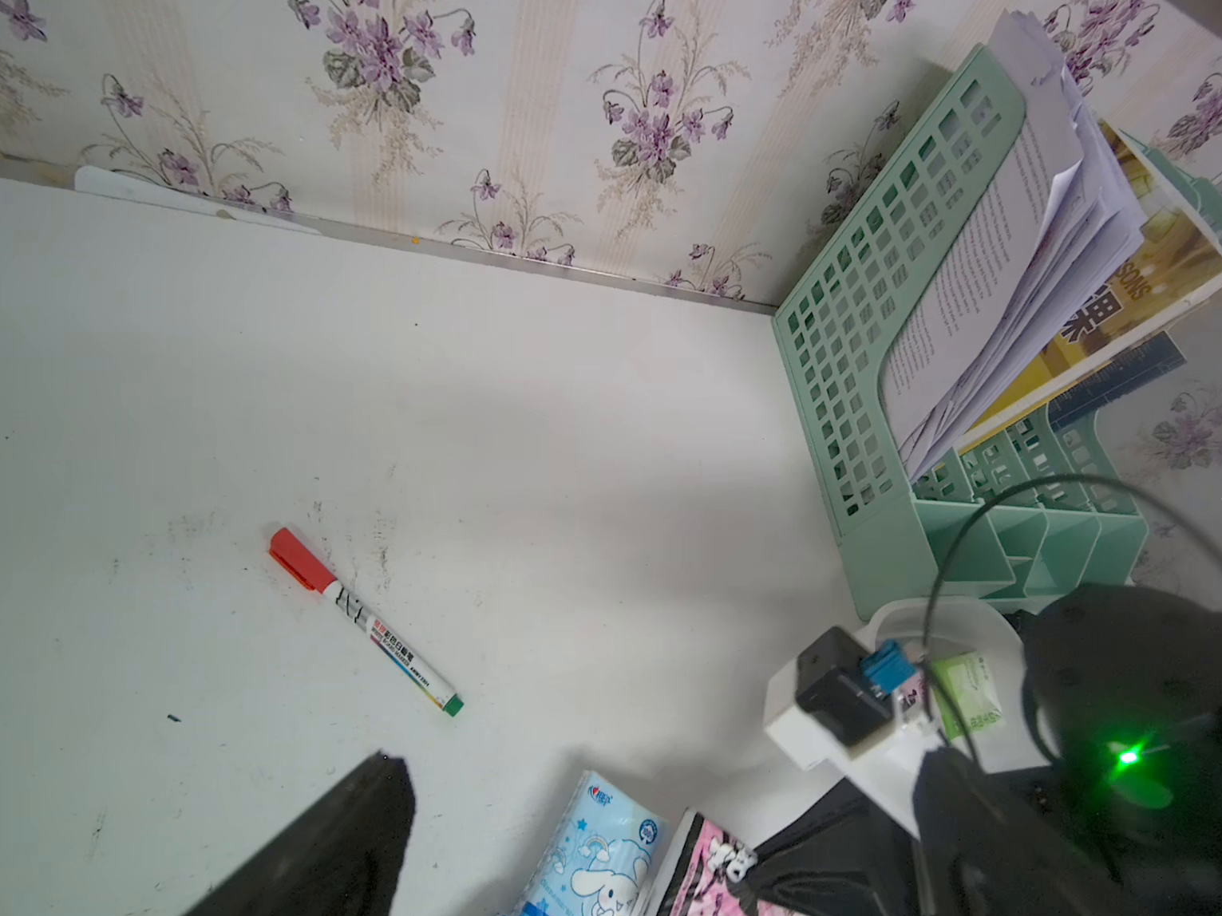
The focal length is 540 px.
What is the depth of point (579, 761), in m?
0.326
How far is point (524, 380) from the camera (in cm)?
43.9
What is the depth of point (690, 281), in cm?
59.9
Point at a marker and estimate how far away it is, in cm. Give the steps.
Pixel: (290, 553)
Endpoints: (273, 536), (457, 712)
Apparent size = sqrt((457 - 273)^2 + (712 - 536)^2) = 255 px
Real size ≈ 14.2 cm
Distance from the camera = focal length * real size / apparent size = 540 * 14.2 / 255 = 30.1 cm
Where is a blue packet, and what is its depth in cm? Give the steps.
Pixel: (589, 882)
Endpoints: (546, 851), (639, 897)
Apparent size = sqrt((639 - 546)^2 + (897 - 851)^2) = 104 px
Real size ≈ 5.5 cm
Distance from the camera = focal length * real size / apparent size = 540 * 5.5 / 104 = 28.6 cm
